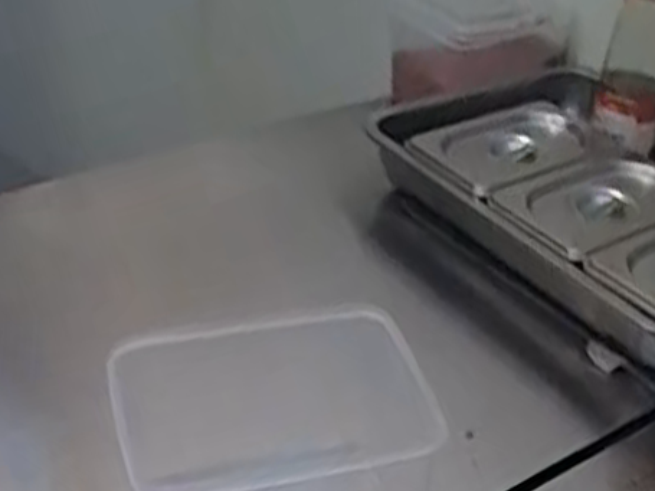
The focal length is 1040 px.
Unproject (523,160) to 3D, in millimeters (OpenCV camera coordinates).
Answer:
(167, -73, 884)

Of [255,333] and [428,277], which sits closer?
[255,333]

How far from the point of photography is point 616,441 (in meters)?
0.69

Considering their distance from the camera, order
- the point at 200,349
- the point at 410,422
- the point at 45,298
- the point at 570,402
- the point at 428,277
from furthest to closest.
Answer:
the point at 45,298 → the point at 428,277 → the point at 570,402 → the point at 410,422 → the point at 200,349

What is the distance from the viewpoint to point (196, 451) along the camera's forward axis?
2.087ft

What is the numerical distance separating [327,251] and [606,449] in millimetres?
352

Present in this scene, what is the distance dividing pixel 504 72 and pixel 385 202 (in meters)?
0.20

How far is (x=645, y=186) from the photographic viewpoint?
831 millimetres

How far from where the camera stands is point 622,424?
2.341 feet

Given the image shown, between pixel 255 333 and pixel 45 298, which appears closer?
pixel 255 333

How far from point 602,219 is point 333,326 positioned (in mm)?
293

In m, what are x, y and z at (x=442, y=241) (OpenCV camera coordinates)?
(0.092, -0.004, 0.834)

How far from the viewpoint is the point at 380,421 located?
2.185 ft

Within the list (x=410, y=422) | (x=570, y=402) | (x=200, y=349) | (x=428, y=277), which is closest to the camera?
(x=200, y=349)

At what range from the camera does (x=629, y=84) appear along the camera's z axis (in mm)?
928

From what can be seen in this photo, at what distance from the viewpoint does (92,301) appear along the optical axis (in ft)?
3.03

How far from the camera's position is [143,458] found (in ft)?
2.04

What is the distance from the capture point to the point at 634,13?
0.88 m

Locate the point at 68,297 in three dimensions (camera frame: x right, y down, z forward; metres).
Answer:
(-0.222, 0.045, 0.921)

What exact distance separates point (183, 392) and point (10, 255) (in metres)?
0.32

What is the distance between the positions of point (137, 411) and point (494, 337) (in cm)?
28.6

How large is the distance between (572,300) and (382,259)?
180 mm

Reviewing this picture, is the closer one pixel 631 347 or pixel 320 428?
pixel 320 428
